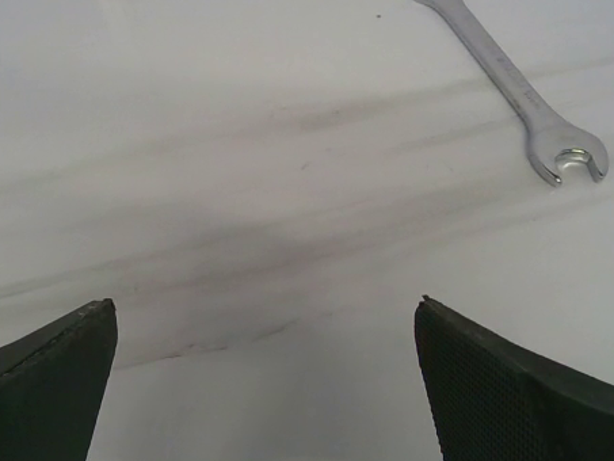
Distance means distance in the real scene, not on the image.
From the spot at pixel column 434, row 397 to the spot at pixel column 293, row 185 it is 0.130m.
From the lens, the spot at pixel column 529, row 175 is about 0.248m away.
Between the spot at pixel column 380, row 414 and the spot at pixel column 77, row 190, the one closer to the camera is the spot at pixel column 380, row 414.
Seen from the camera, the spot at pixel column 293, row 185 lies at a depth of 0.244m.
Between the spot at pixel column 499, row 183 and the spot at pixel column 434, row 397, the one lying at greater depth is the spot at pixel column 499, row 183.
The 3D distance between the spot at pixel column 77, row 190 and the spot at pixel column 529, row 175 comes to 0.208m.
